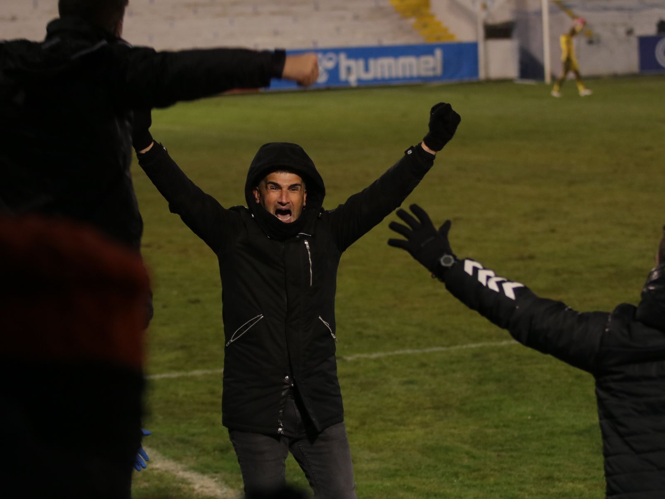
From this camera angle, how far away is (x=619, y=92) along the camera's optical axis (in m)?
54.9

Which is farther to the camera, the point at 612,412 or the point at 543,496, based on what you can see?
the point at 543,496

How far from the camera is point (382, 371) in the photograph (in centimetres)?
1516

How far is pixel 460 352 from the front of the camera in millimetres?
16031

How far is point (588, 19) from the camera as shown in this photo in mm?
78008

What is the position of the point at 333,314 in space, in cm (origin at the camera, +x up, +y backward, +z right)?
(-25, -810, 0)

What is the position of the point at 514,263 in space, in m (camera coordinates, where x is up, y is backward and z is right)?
(-0.14, -21.46, 1.88)

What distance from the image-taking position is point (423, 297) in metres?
19.7

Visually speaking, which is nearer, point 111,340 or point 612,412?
point 111,340

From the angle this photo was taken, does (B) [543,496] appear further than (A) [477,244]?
No

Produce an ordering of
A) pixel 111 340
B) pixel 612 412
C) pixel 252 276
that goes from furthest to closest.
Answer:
pixel 252 276, pixel 612 412, pixel 111 340

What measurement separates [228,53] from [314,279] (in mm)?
2769

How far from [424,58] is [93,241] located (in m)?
68.5

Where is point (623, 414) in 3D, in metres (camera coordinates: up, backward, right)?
(-0.47, -5.92, 0.83)

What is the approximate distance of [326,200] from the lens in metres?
27.1

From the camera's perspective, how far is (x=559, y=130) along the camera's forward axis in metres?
39.7

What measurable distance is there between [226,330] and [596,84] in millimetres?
55294

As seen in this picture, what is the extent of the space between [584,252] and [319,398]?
14.9 m

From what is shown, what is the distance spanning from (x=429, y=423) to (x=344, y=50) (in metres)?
58.1

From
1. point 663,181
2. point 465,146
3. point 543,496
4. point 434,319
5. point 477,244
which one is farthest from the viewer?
point 465,146

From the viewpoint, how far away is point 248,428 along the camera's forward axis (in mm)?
7699

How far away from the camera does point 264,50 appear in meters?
5.36

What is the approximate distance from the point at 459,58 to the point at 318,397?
211ft
